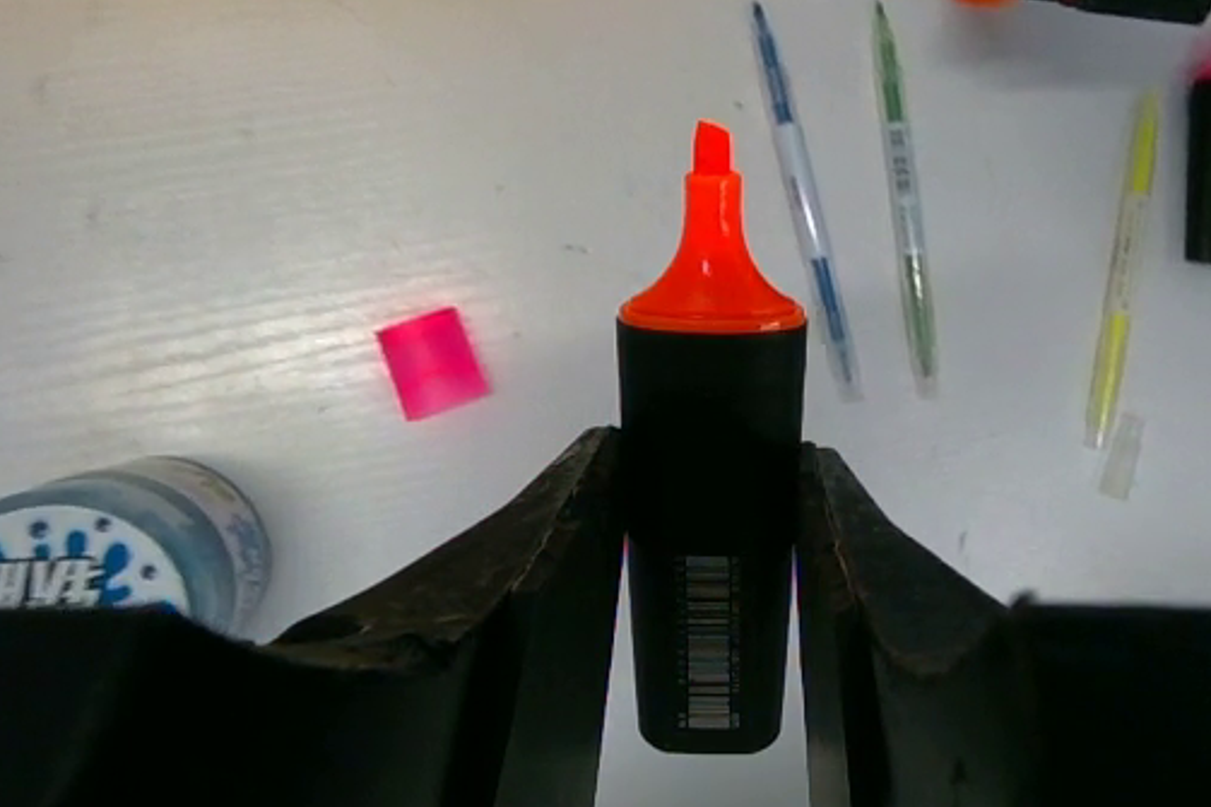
Range to the marker near (713, 343)? Answer: about 130 millimetres
Please estimate the real-world length of the marker near (713, 343), taking its longest visible dimension. Answer: about 100 millimetres
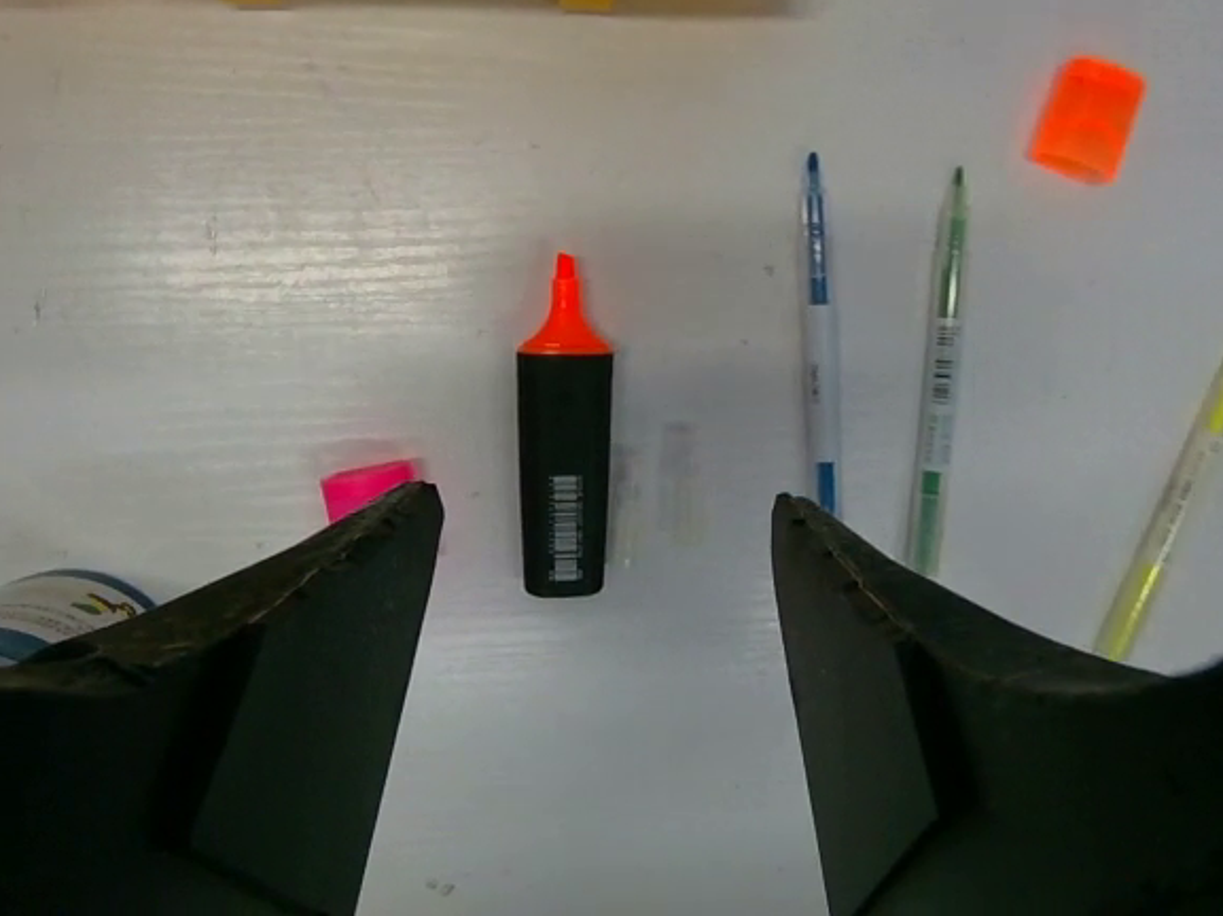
Range to the marker near (564, 363)? Answer: about 232 millimetres
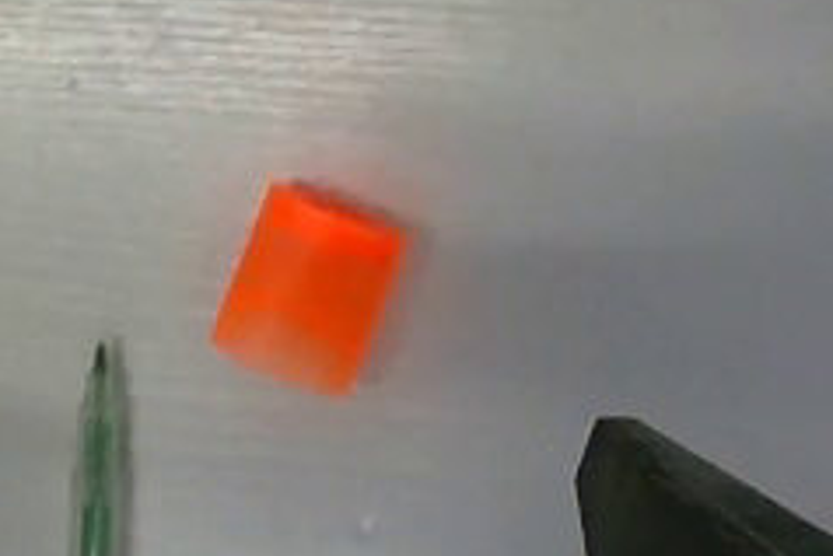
Range to the cap near (313, 281)? Answer: about 243 millimetres
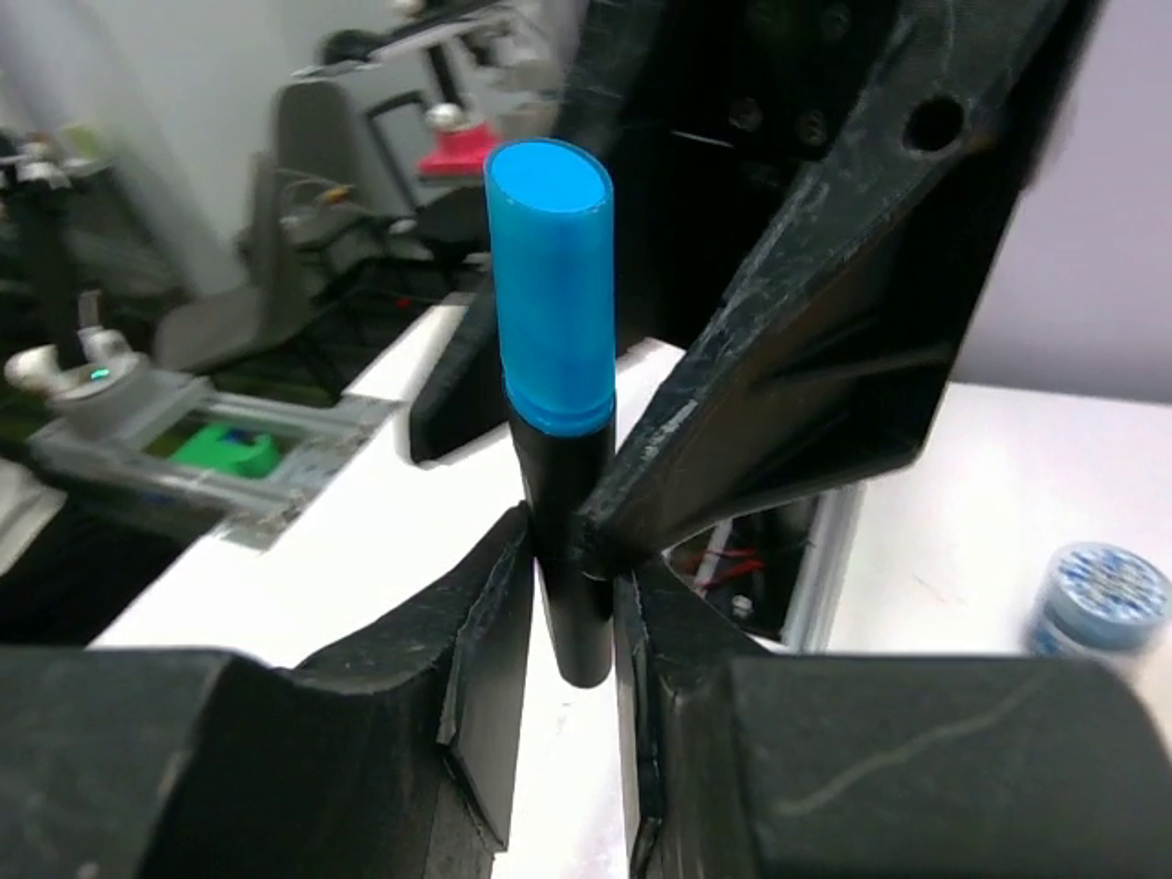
Range to the blue cap near (552, 193)? Answer: about 87 millimetres
